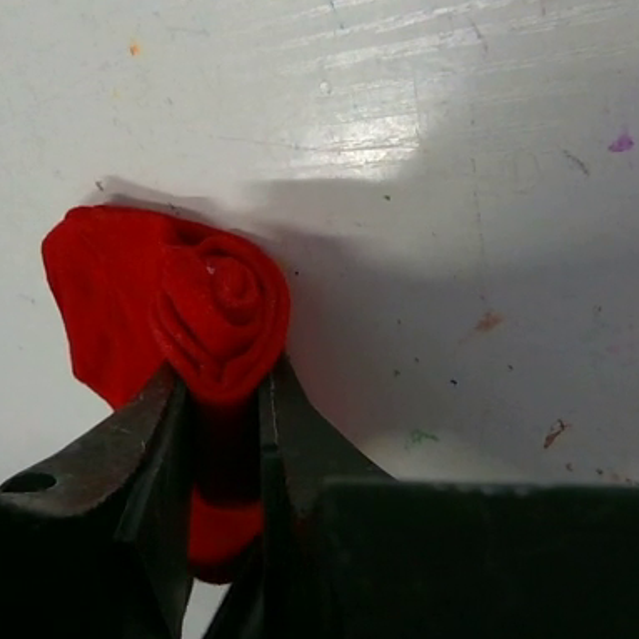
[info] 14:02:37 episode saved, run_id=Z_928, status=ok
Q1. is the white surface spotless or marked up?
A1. it's marked up with small specks and smudges.

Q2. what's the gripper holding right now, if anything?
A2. a red piece of cloth

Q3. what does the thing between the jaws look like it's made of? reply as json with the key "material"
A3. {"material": "fabric"}

Q4. State the distance between the gripper fingertips and the red sock seen at (x=216, y=304). In cm, please. Roughly is fine. Answer in a sentence.
A4. Distance from the claw tips to the red sock seen at (x=216, y=304) is estimated at 2cm.

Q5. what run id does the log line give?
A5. the run id is Z_928.

